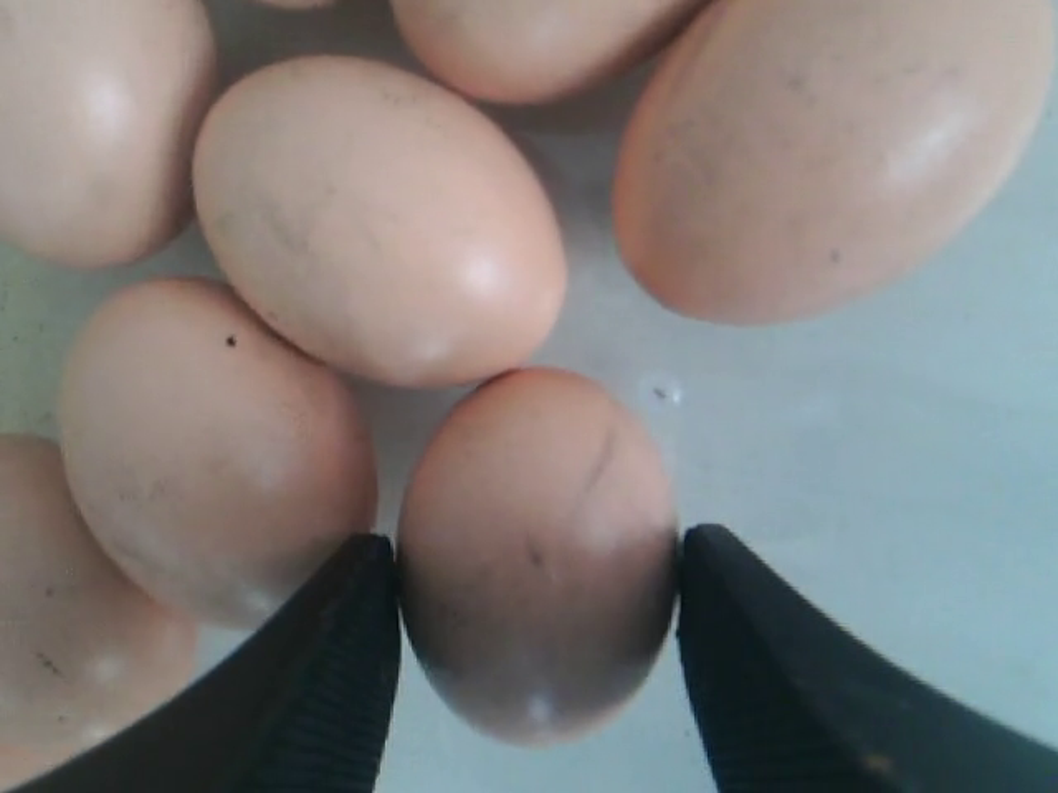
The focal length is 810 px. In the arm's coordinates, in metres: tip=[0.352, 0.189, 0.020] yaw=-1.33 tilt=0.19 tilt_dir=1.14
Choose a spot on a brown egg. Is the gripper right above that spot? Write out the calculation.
Brown egg: at (538, 536)
Where the gripper would land: (536, 593)
Gap right in the image ≈ 0.002 m
Gap up in the image ≈ 0.015 m
Image right, in the arm's axes = (cos(yaw), sin(yaw)) = (cos(-1.33), sin(-1.33)) = (0.238, -0.971)
Image up, in the arm's axes = (-sin(yaw), cos(yaw)) = (0.971, 0.238)
Move = gap right × image right + gap up × image up = 0.002 × (0.238, -0.971) + 0.015 × (0.971, 0.238) = (0.015, 0.002) m
Goal = tip + move = (0.352, 0.189) + (0.015, 0.002) = (0.367, 0.191) m
Distance to move = √(0.015² + 0.002²) = 0.015 m
Lined up (within 0.02 m)? 0.015 < 0.02, so yes
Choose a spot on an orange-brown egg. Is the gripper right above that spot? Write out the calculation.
Orange-brown egg: at (93, 653)
Where the gripper would land: (536, 593)
Gap right in the image ≈ -0.071 m
Gap up in the image ≈ -0.017 m
Image right, in the arm's axes = (cos(yaw), sin(yaw)) = (cos(-1.33), sin(-1.33)) = (0.238, -0.971)
Image up, in the arm's axes = (-sin(yaw), cos(yaw)) = (0.971, 0.238)
Move = gap right × image right + gap up × image up = -0.071 × (0.238, -0.971) + (-0.017) × (0.971, 0.238) = (-0.033, 0.065) m
Goal = tip + move = (0.352, 0.189) + (-0.033, 0.065) = (0.319, 0.254) m
Distance to move = √((-0.033)² + 0.065²) = 0.073 m
Lined up (within 0.02 m)? 0.073 ≥ 0.02, so no
